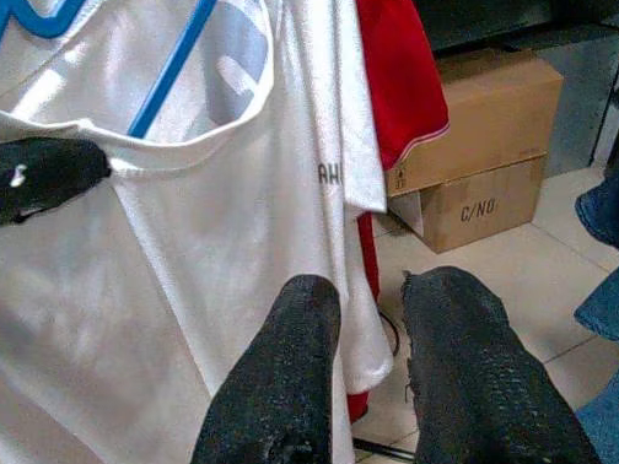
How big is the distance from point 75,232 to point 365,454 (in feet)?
2.365

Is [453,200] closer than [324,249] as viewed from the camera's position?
No

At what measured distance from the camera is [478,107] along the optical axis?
99.0 cm

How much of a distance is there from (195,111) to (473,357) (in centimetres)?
27.3

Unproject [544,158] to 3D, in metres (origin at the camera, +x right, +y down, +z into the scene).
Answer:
(0.556, -0.173, 1.146)

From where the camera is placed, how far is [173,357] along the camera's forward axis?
30.6 cm

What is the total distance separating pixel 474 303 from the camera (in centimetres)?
8.1

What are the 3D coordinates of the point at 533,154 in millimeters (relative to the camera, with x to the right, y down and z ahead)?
(520, -181, 1127)

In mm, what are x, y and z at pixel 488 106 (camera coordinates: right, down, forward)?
(366, -258, 1000)

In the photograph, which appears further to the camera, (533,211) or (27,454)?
(533,211)

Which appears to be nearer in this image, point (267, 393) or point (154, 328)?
point (267, 393)

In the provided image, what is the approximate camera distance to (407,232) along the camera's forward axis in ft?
3.917

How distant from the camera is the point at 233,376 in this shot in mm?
71

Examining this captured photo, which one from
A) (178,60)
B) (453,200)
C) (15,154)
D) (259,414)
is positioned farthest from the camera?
(453,200)

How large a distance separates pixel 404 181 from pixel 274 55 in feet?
2.303

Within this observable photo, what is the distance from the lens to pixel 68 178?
0.716 ft

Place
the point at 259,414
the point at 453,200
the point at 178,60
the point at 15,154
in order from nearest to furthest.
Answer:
1. the point at 259,414
2. the point at 15,154
3. the point at 178,60
4. the point at 453,200

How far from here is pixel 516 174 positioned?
3.747 feet

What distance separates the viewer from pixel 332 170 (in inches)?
15.05

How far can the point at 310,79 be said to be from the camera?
35.2 cm

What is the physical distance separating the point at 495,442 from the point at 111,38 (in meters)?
0.272

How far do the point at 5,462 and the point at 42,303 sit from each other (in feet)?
0.307

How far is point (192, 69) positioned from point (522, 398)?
0.942 ft
